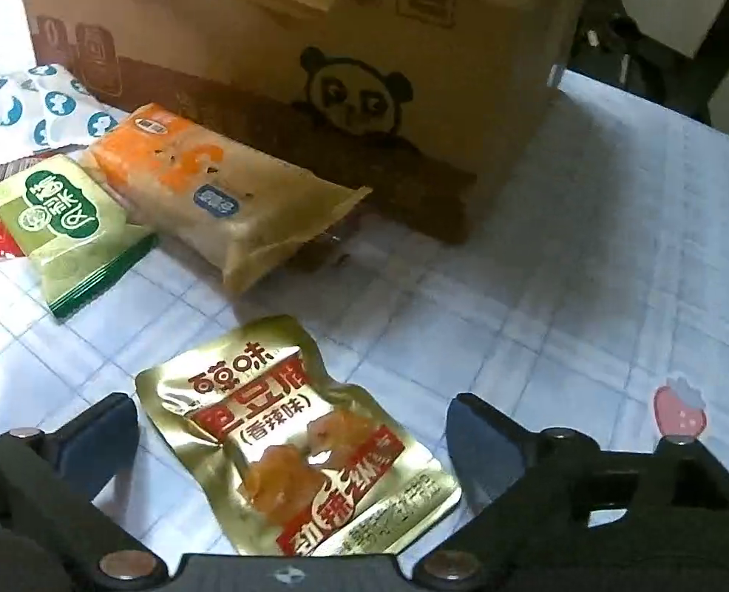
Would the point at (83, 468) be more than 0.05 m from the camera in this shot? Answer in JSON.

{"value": true}

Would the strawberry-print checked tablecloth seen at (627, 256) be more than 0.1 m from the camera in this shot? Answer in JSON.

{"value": true}

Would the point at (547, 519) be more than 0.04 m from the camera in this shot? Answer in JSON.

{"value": true}

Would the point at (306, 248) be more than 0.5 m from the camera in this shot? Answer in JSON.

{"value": false}

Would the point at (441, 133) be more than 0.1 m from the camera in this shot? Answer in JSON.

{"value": true}

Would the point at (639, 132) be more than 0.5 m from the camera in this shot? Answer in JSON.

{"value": false}

